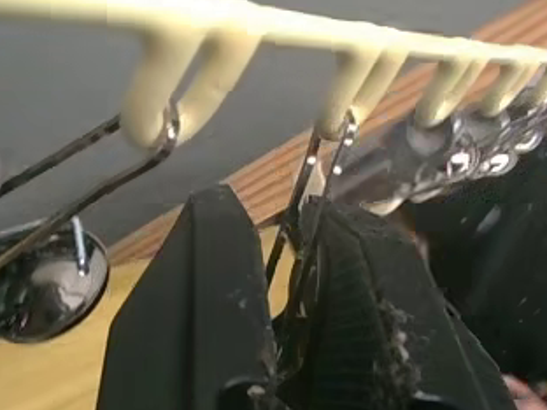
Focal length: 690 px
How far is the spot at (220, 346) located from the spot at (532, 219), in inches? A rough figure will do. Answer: Just about 39 in.
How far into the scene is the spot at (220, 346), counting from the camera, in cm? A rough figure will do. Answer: About 7 cm.
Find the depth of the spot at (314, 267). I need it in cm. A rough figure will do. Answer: Maybe 9 cm.
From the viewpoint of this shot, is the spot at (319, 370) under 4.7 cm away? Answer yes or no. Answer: No
